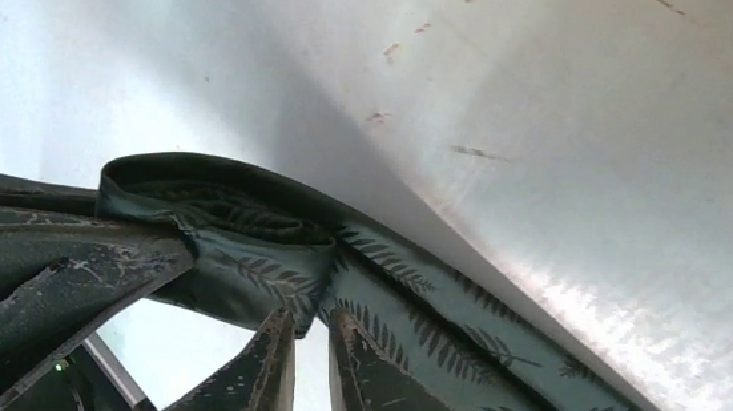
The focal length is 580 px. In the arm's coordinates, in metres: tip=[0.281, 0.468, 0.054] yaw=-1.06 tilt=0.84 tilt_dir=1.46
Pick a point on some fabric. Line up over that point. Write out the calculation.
Fabric: pixel (289, 252)
Going straight down, the gripper lands at: (373, 280)
Error right in the picture ≈ -0.017 m
Error up in the picture ≈ 0.010 m
Picture right, in the arm's axes = (cos(yaw), sin(yaw)) = (cos(-1.06), sin(-1.06)) = (0.489, -0.872)
Picture up, in the arm's axes = (-sin(yaw), cos(yaw)) = (0.872, 0.489)
Move = error right · picture right + error up · picture up = -0.017 · (0.489, -0.872) + 0.010 · (0.872, 0.489) = (0.000, 0.020) m
New position = tip + move = (0.281, 0.468) + (0.000, 0.020) = (0.281, 0.488) m
Distance to move = √(0.000² + 0.020²) = 0.02000 m
Lined up before moving (within 0.02 m)? 0.02000 ≥ 0.02, so no
